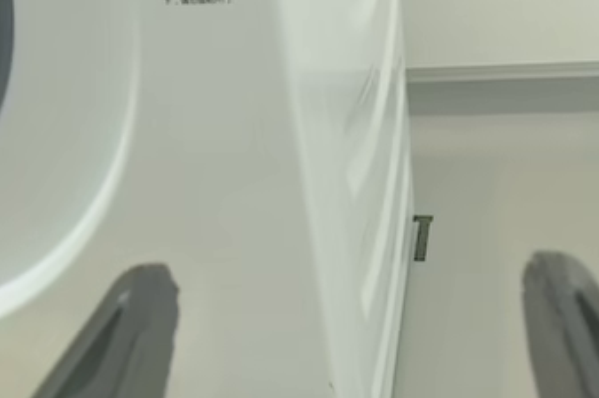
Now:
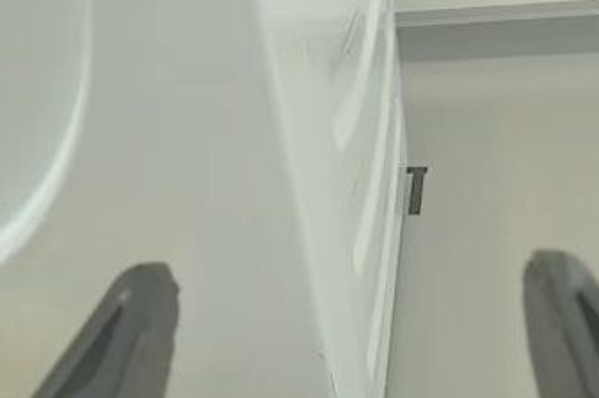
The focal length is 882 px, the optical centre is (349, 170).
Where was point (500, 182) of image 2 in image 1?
[501, 231]
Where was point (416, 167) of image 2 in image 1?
[422, 216]
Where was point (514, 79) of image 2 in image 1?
[517, 133]
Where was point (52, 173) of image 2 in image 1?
[91, 210]
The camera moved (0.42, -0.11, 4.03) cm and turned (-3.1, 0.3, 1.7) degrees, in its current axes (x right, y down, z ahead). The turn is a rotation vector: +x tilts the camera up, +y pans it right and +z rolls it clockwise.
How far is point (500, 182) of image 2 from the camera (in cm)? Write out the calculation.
Match in image 1: (501, 231)
Lens distortion: small
With the camera's turn undone = (501, 231) rotated by (3.1, -0.3, -1.7) degrees = (497, 179)
Parallax in x = 497 - 500 = -3 px, too small to triangulate
Estimated depth ≈ 85.6 cm
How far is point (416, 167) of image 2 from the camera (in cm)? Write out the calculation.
Match in image 1: (422, 216)
Lens distortion: small
With the camera's turn undone = (422, 216) rotated by (3.1, -0.3, -1.7) degrees = (418, 166)
Parallax in x = 418 - 416 = 2 px, too small to triangulate
Estimated depth ≈ 89.3 cm
